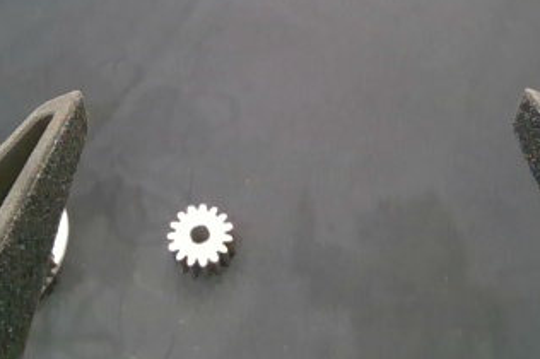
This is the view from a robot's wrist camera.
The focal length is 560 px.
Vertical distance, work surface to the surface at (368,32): 0.000 m
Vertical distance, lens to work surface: 0.438 m
